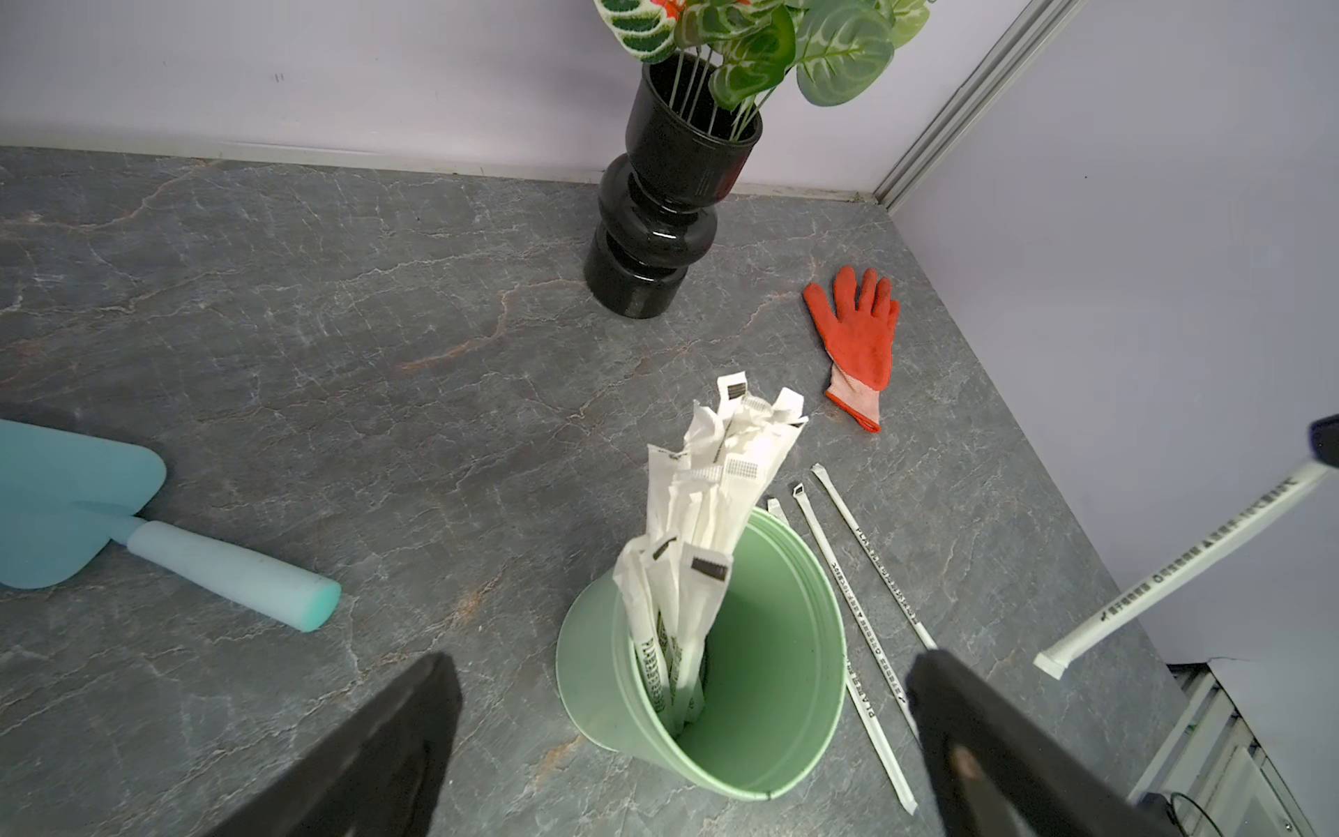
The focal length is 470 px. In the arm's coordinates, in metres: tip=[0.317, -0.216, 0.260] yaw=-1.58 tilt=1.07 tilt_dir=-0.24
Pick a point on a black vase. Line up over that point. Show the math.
Black vase: at (676, 172)
Going straight down, the gripper lands at: (522, 709)
Gap right in the image ≈ 0.035 m
Gap up in the image ≈ 0.291 m
Image right, in the arm's axes = (cos(yaw), sin(yaw)) = (cos(-1.58), sin(-1.58)) = (-0.009, -1.000)
Image up, in the arm's axes = (-sin(yaw), cos(yaw)) = (1.000, -0.009)
Move = gap right * image right + gap up * image up = 0.035 * (-0.009, -1.000) + 0.291 * (1.000, -0.009) = (0.291, -0.038) m
New position = tip + move = (0.317, -0.216) + (0.291, -0.038) = (0.608, -0.254) m
Distance to move = sqrt(0.291^2 + (-0.038)^2) = 0.293 m
Lined up before the move (within 0.02 m)? 0.293 >= 0.02, so no
